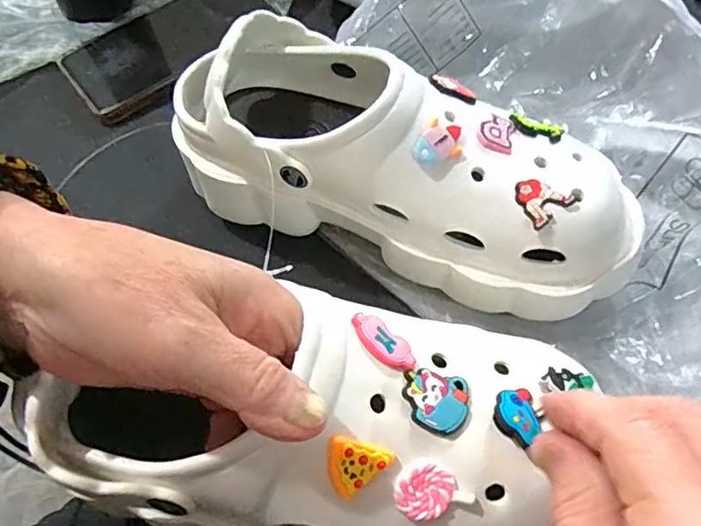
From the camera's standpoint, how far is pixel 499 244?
0.900ft

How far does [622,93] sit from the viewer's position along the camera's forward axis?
0.403 m

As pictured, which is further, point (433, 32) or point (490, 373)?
point (433, 32)

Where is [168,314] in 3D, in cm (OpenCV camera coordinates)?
(-5.6, 1.6, 16.9)

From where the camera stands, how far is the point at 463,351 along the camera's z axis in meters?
0.231

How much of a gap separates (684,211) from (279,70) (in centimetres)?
26.6

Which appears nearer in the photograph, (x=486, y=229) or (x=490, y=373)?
(x=490, y=373)

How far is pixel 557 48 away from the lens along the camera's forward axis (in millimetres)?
386

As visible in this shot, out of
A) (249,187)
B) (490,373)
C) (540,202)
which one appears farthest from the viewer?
(249,187)

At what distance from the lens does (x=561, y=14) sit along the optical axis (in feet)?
1.250

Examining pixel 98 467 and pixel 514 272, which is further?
pixel 514 272

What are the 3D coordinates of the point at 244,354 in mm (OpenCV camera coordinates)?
(-34, 30, 178)

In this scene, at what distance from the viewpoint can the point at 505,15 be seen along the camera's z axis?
377 mm

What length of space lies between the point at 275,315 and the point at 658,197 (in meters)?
0.270

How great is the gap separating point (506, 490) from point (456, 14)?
0.307 m

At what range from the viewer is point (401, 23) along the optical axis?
38.3 centimetres

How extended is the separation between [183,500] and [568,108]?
0.358 metres

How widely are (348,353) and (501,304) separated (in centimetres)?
12.9

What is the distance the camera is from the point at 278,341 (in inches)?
7.82

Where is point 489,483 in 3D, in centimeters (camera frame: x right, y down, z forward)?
(5.2, 8.3, 20.8)

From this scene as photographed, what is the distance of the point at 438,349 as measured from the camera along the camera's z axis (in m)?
0.228

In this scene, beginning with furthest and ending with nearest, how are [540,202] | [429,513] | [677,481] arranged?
[540,202] → [429,513] → [677,481]

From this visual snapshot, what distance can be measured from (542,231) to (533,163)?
1.45 inches
